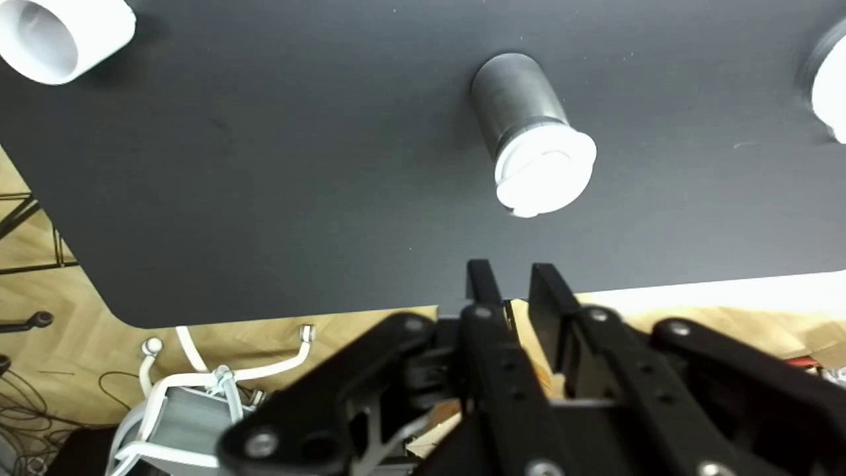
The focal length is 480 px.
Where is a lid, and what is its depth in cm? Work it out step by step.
Position in the image: (547, 156)
Edges: (497, 184), (596, 151)
Size in the image = √((596 - 497)² + (184 - 151)²) = 104 px
Actual size ≈ 9.1 cm
Distance from the camera = focal length × actual size / size in the image = 480 × 9.1 / 104 = 42.0 cm
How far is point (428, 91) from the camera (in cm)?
63.7
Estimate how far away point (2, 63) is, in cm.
61.4
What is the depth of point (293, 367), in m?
2.003
